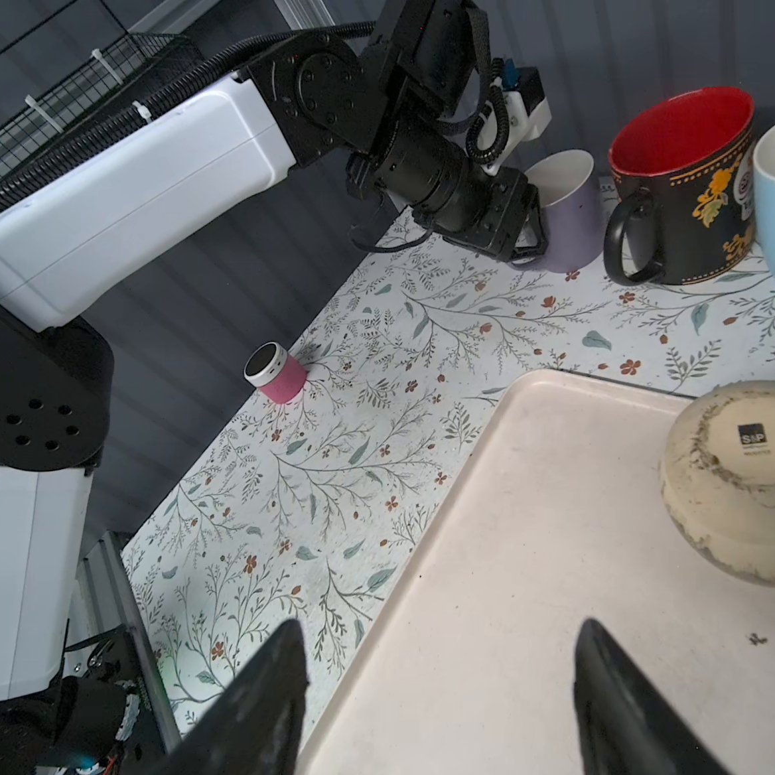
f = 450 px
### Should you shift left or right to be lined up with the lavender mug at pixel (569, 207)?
right

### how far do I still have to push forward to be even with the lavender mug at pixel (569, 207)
~39.1 centimeters

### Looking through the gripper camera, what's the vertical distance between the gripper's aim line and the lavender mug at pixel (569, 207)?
4.4 centimeters up

